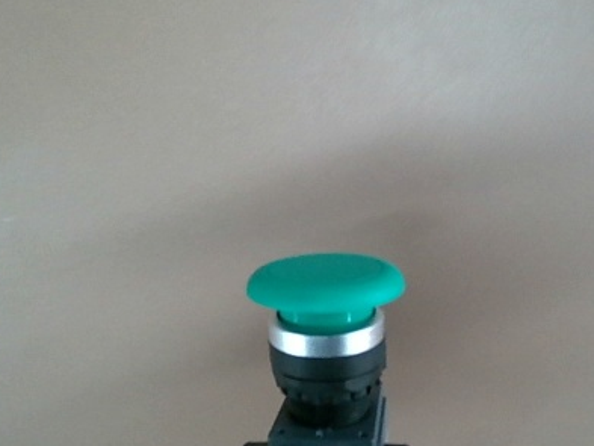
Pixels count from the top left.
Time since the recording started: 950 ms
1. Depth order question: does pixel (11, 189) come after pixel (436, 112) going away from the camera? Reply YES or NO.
YES
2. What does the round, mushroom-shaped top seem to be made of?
It seems to be made of smooth plastic.
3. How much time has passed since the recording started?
950 ms
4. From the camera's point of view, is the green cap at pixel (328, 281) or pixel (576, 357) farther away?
pixel (576, 357)
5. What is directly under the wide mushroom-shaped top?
A shiny silver ring
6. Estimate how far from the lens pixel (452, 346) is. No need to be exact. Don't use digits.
three hundred twenty-five millimetres
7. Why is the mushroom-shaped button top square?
It isn't square; it's round.
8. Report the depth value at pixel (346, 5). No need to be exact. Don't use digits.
three hundred four millimetres
